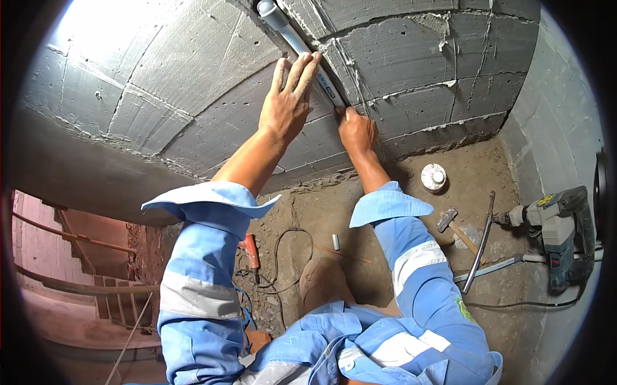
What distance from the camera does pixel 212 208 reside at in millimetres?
208

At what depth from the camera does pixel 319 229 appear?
2.971 ft

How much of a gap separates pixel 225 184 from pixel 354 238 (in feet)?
2.289

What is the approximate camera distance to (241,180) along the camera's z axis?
0.868 feet

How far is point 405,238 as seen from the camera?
0.315 m

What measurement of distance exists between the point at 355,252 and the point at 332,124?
1.798 ft

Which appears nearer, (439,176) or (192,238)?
(192,238)

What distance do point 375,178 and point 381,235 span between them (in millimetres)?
117

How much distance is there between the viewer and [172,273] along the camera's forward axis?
0.174m

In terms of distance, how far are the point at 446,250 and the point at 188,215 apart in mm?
827

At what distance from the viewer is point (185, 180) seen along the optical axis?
66.5 cm

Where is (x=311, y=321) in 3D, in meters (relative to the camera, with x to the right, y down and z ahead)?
(0.007, 0.219, 0.296)

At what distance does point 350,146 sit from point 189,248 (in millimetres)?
368

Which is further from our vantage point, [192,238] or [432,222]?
[432,222]

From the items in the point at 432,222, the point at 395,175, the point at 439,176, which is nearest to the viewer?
the point at 439,176

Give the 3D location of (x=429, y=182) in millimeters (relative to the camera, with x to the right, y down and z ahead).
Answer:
(447, -51, 623)

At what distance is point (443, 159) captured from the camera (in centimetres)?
66.9

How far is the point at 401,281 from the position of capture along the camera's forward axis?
0.286 meters

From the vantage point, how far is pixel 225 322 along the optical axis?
0.579 ft

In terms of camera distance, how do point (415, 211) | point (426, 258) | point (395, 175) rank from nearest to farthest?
point (426, 258) → point (415, 211) → point (395, 175)

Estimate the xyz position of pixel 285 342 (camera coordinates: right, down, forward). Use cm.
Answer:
(-3.0, 20.1, 21.4)

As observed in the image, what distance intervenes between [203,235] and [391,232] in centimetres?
30.8
